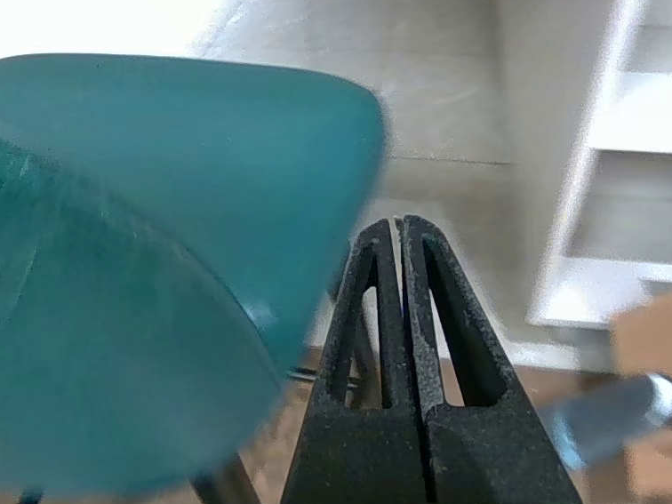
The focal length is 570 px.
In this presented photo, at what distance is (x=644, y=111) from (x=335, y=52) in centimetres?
138.6

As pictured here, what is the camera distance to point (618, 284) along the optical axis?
0.982 meters

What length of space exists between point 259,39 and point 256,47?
0.068 m

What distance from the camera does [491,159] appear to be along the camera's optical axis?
1.466 m

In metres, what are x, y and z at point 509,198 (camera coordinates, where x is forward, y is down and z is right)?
(1.339, -0.126, 0.413)

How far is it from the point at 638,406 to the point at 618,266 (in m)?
0.339

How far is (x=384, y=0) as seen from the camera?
7.421 feet

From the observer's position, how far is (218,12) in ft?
7.576

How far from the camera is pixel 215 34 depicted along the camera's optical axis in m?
2.155

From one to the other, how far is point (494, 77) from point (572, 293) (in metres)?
1.019

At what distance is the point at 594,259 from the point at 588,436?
1.261 ft

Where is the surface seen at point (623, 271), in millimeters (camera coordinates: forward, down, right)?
(1003, 35, 518)

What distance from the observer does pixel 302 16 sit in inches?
87.24

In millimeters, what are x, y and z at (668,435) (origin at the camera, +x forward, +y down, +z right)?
(717, 238, 432)

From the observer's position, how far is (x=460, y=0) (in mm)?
2212

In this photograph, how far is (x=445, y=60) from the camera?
186.9 cm

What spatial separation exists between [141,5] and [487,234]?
6.278ft

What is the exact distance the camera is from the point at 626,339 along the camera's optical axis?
2.861 feet
